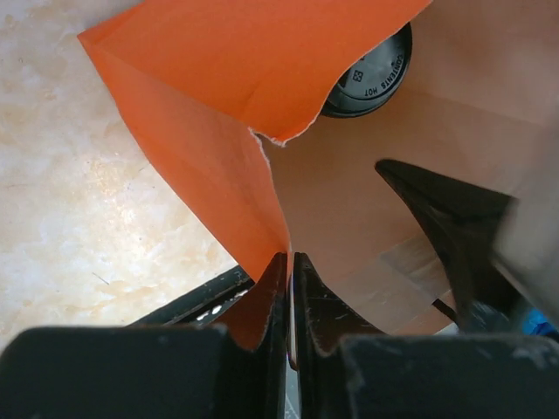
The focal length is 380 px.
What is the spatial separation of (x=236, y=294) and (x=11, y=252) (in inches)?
8.46

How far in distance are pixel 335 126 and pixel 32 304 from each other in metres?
0.294

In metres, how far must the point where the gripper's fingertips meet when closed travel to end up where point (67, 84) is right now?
0.246

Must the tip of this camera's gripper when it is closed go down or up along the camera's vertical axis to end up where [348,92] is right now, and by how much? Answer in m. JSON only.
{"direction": "up", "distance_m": 0.097}

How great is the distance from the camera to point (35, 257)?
0.315 metres

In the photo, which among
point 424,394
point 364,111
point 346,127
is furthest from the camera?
point 346,127

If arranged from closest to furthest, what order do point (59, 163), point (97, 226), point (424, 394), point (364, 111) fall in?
1. point (424, 394)
2. point (364, 111)
3. point (59, 163)
4. point (97, 226)

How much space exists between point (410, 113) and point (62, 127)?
10.44 inches

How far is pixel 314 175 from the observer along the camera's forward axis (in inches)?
10.30

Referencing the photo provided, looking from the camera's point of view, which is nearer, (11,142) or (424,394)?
(424,394)

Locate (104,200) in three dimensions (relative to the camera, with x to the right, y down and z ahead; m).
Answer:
(-0.151, -0.008, 0.329)

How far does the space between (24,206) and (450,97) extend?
13.04 inches

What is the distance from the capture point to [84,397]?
3.0 centimetres

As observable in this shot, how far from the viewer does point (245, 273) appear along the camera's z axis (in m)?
0.428

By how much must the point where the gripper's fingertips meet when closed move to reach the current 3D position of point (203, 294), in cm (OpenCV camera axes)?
(-8.5, 7.2, 25.8)

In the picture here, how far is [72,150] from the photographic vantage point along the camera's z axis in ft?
1.001

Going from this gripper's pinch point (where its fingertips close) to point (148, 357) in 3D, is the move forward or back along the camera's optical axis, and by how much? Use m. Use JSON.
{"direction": "back", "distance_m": 0.117}

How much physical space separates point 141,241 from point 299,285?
283 millimetres

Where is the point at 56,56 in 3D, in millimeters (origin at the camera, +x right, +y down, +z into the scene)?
(-165, -113, 281)

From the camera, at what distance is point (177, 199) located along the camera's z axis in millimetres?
360

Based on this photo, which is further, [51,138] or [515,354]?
[51,138]

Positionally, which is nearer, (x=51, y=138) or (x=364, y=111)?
(x=364, y=111)

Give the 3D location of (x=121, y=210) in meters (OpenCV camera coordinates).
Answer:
(-0.140, 0.001, 0.339)

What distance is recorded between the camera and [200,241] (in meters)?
0.387

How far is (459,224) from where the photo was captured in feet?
0.546

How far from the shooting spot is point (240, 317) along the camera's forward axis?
83mm

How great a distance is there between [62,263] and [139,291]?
7.4 cm
